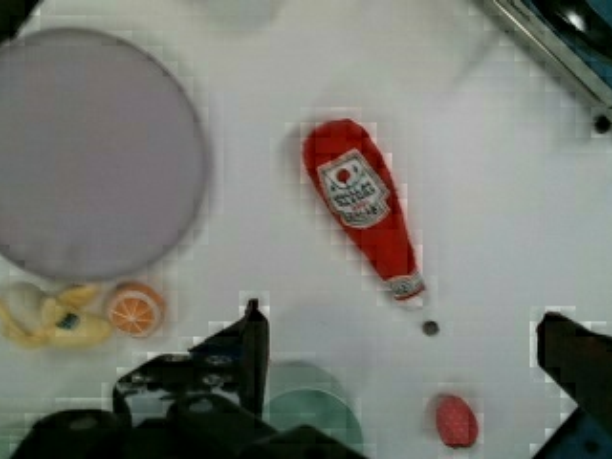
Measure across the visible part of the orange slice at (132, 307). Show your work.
Real span ≈ 5.0 cm
Endpoints: (115, 295), (158, 327)
Span in pixels = sqrt((158 - 115)^2 + (327 - 295)^2) = 54 px
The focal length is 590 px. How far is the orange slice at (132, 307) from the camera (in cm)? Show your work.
Distance = focal length * real span / span in pixels = 590 * 5.0 / 54 = 54.6 cm
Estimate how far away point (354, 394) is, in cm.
57.0
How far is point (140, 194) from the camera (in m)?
0.56
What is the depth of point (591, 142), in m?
0.58
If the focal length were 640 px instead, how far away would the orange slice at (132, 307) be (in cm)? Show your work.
Distance = focal length * real span / span in pixels = 640 * 5.0 / 54 = 59.3 cm
